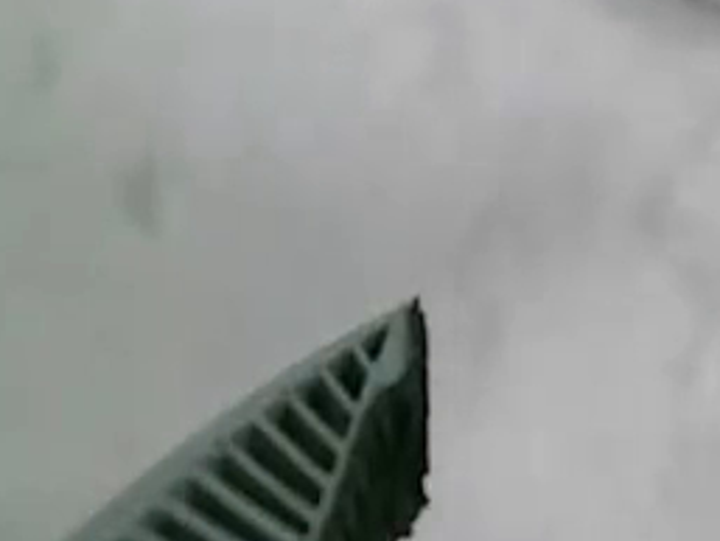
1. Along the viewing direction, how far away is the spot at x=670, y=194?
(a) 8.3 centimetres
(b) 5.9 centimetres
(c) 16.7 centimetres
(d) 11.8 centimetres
c
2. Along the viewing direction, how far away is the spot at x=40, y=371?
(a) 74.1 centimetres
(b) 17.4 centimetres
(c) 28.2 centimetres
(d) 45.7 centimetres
b
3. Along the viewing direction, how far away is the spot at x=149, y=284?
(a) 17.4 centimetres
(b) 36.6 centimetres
a
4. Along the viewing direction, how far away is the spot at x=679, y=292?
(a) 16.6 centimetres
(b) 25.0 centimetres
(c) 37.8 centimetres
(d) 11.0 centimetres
a
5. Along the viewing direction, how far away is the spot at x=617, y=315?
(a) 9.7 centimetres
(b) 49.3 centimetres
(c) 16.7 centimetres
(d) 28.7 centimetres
c
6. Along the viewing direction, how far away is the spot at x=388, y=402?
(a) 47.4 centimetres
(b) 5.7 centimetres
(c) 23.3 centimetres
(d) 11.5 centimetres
d
